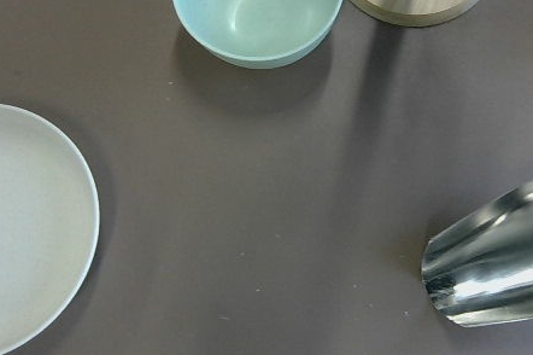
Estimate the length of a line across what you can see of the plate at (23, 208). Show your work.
Actual size ≈ 17.9 cm
Edge pixels: (22, 110), (22, 343)
Apparent size = 343 − 110 = 233 px
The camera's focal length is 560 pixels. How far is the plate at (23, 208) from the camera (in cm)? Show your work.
Depth = focal length × actual size ÷ apparent size = 560 × 17.9 ÷ 233 = 43.0 cm
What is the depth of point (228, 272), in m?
0.434
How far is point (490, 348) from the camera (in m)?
0.419
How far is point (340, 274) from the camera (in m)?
0.433
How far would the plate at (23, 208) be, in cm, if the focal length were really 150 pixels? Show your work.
Depth = focal length × actual size ÷ apparent size = 150 × 17.9 ÷ 233 = 11.5 cm
